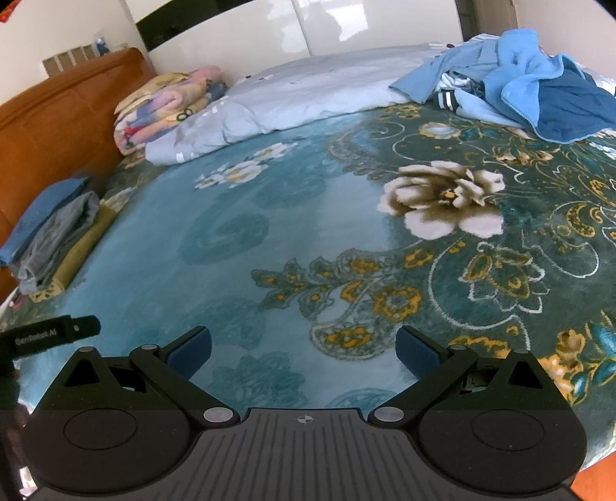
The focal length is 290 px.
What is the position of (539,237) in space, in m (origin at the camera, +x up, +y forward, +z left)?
(0.025, 0.207, -0.224)

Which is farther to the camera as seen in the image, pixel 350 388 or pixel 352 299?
pixel 352 299

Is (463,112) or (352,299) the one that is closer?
(352,299)

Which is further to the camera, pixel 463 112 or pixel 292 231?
pixel 463 112

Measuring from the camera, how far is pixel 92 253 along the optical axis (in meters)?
0.517

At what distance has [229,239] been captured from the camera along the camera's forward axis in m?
0.360

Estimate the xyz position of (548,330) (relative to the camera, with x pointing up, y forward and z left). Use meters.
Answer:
(-0.049, 0.155, -0.183)

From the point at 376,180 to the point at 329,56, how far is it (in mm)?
1167

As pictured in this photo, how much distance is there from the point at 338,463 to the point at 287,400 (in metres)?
0.164

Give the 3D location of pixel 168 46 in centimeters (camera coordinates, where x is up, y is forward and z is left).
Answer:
(150.8, 140.1, 95.2)

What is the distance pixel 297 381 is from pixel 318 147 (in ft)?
1.360

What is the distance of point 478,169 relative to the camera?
0.307 metres

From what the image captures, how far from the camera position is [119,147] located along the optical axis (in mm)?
1090

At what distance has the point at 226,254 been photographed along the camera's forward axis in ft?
1.115

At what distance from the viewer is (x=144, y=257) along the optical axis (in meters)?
0.414

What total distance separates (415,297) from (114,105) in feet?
5.207

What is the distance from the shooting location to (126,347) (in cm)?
28.0

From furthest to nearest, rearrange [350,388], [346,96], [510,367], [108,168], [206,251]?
[108,168], [346,96], [206,251], [350,388], [510,367]

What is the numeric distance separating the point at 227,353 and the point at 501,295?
23.4cm

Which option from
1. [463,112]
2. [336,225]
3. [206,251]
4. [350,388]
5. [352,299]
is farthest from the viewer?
[463,112]

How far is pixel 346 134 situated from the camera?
0.493m

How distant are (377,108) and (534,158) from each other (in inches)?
14.63

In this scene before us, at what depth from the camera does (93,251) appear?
522mm
